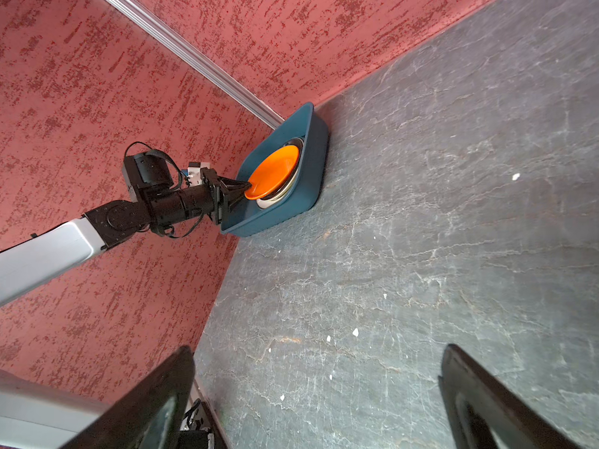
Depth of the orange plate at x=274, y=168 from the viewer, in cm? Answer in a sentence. I'd estimate 55.7 cm.
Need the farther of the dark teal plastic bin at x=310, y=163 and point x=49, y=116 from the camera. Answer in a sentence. Point x=49, y=116 is further away.
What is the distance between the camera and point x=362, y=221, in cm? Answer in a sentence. Point x=362, y=221 sits about 38.4 cm away.
